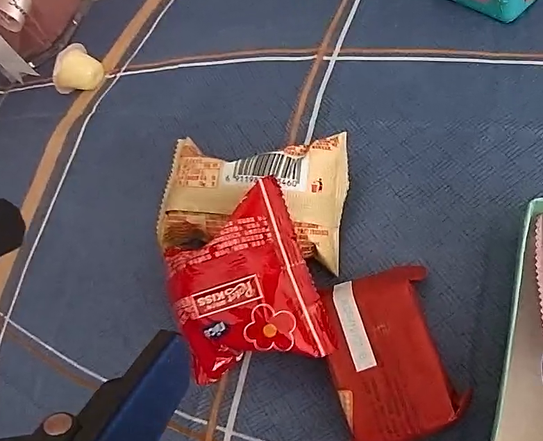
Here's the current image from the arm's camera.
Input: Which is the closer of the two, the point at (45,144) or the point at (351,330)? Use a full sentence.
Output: Between the point at (45,144) and the point at (351,330), the one that comes first in depth is the point at (351,330).
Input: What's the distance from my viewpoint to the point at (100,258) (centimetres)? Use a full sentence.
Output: From the lens, the point at (100,258) is about 25.6 centimetres away.
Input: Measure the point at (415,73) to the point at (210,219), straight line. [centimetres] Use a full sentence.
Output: The point at (415,73) and the point at (210,219) sit about 14.3 centimetres from each other.
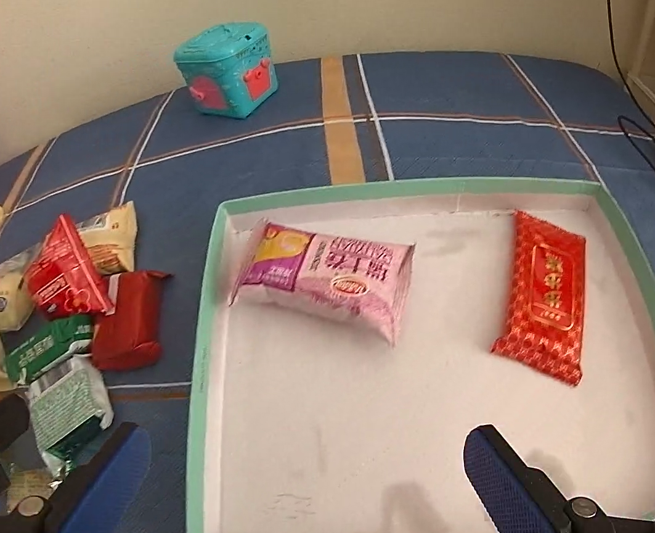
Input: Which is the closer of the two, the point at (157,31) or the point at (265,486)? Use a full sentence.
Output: Between the point at (157,31) and the point at (265,486), the one that comes first in depth is the point at (265,486).
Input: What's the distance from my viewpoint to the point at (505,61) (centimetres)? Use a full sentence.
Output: From the lens, the point at (505,61) is about 39.6 centimetres away.
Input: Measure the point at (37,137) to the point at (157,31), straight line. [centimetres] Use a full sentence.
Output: The point at (37,137) and the point at (157,31) sit about 27.1 centimetres from each other.
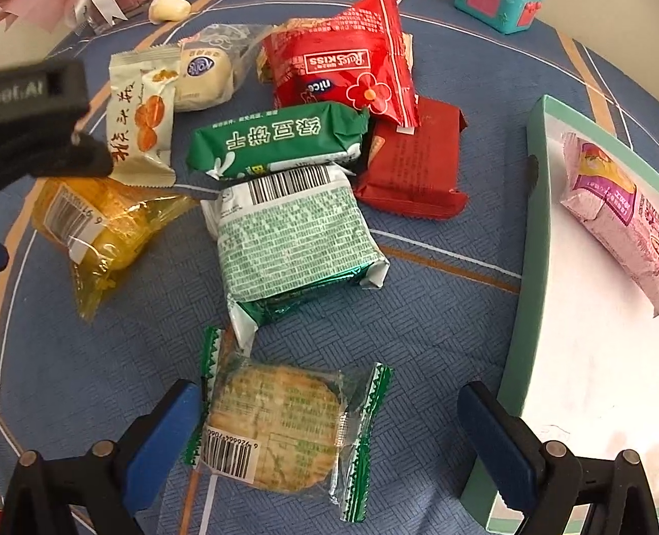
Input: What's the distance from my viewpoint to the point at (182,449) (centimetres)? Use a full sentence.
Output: From the lens, the point at (182,449) is about 8.0 centimetres away.
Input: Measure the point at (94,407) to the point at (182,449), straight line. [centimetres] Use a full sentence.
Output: The point at (94,407) and the point at (182,449) sit about 8.7 centimetres from each other.
